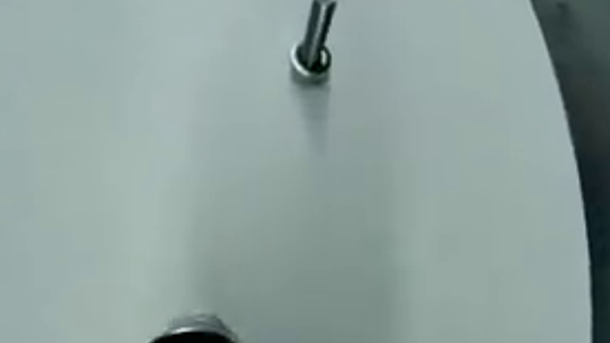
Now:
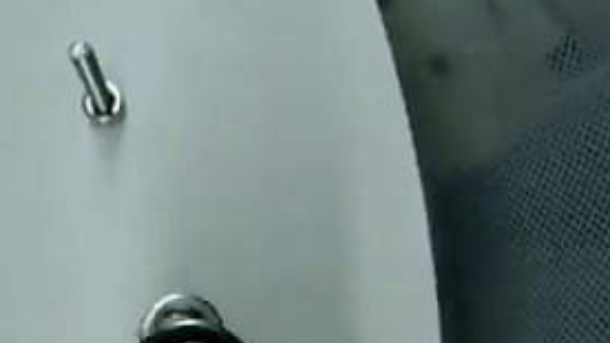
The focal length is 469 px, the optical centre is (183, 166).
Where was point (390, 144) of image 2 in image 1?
[544, 120]
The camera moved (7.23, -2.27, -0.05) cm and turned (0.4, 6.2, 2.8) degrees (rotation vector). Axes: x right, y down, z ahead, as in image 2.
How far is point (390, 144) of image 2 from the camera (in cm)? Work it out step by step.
Match in image 1: (544, 120)
Lens distortion: too large to triangulate
Depth by eye ≈ 22.9 cm
